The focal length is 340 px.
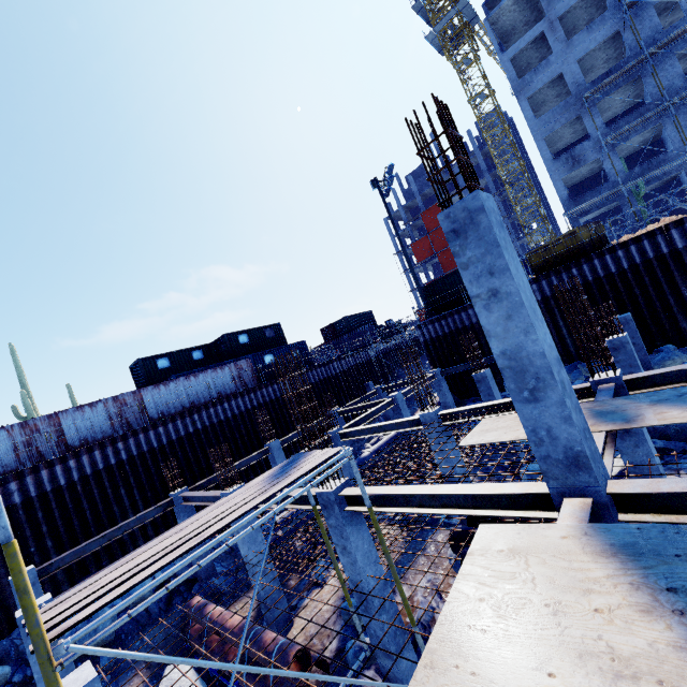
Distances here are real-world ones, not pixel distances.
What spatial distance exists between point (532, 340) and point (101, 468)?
1963 cm

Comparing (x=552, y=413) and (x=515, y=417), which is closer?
(x=552, y=413)

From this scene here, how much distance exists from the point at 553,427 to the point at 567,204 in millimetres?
34236

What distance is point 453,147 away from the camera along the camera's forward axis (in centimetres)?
456

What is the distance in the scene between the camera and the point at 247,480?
2145 centimetres

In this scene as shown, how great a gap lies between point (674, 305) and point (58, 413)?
31024 millimetres

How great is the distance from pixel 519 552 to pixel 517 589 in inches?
21.8

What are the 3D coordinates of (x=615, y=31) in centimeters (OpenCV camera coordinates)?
(2110, -2418, 2664)

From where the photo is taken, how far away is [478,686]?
2.61 meters

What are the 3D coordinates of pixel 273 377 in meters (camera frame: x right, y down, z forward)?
(-5.70, 2.74, 27.86)

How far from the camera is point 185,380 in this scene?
23.0 m

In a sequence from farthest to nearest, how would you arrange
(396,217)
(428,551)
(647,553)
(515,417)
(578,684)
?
(396,217), (428,551), (515,417), (647,553), (578,684)

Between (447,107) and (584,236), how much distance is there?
59.1 ft

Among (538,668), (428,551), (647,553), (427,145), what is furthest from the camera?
(428,551)

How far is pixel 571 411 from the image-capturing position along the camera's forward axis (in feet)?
14.2

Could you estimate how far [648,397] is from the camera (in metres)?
6.41

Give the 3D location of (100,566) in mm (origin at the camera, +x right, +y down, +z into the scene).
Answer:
(-11037, 10112, 15594)

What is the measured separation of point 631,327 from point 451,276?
1102cm

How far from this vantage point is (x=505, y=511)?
17.5ft

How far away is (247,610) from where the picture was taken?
514 inches

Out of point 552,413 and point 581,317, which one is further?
point 581,317

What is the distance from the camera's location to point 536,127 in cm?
3100

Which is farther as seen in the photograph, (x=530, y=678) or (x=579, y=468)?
(x=579, y=468)
